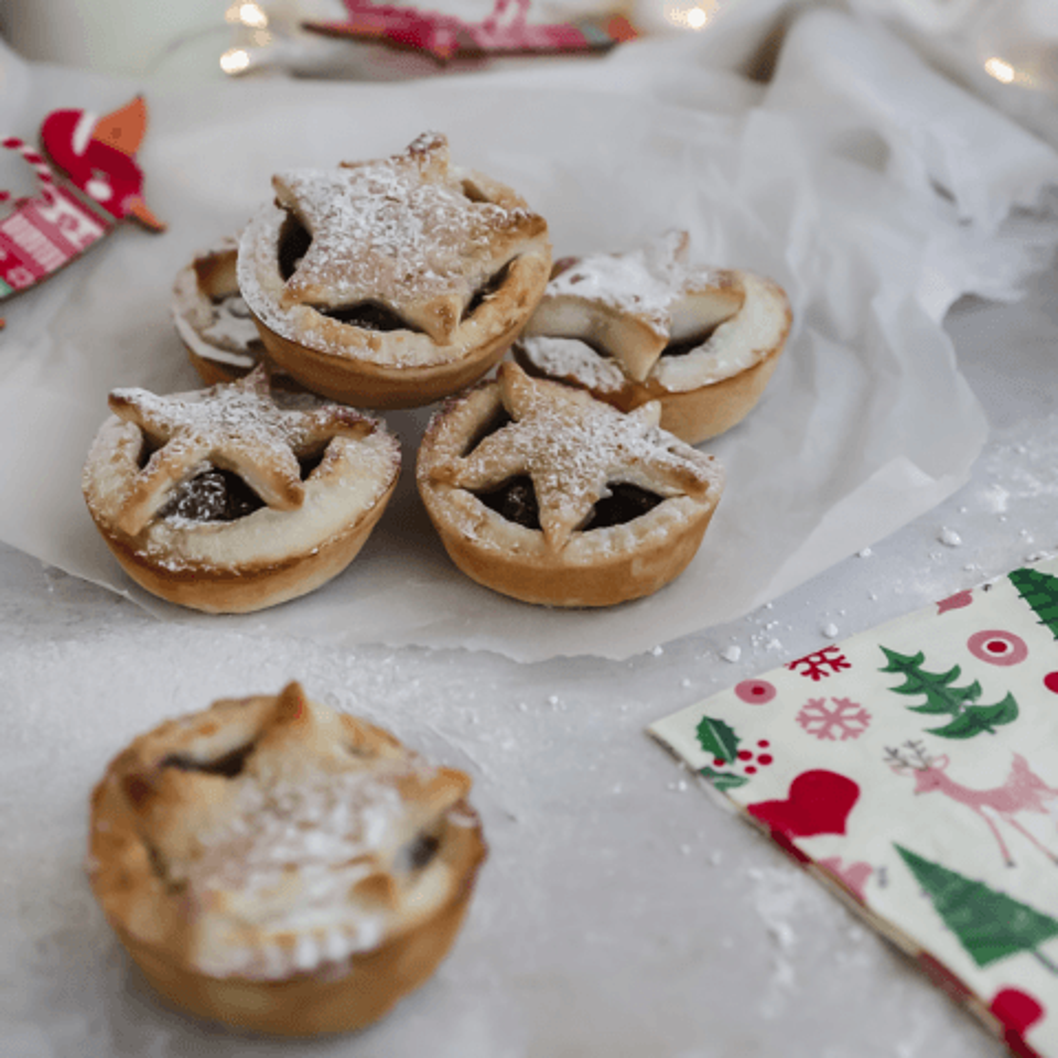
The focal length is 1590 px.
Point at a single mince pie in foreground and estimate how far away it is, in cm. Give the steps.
Pixel: (283, 865)
Edges: (93, 829), (468, 895)
Span in pixels = sqrt((468 - 93)**2 + (895 - 829)**2) = 381 px
Physical span ~ 6.5 cm
Depth = focal length * physical span / span in pixels = 1590 * 6.5 / 381 = 27.1 cm
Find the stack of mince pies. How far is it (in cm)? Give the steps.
Pixel: (428, 338)
Edges: (98, 437), (779, 351)
Span in pixels = sqrt((779 - 98)**2 + (437 - 351)**2) = 686 px
Physical span ~ 15.6 cm
Depth = focal length * physical span / span in pixels = 1590 * 15.6 / 686 = 36.2 cm
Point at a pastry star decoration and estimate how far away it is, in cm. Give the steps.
Pixel: (292, 821)
Edges: (155, 843), (468, 790)
Span in pixels = sqrt((468 - 155)**2 + (843 - 790)**2) = 317 px
Physical span ~ 5.5 cm
Depth = focal length * physical span / span in pixels = 1590 * 5.5 / 317 = 27.6 cm
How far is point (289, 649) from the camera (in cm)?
35.1
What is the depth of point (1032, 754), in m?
0.320
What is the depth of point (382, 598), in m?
0.365
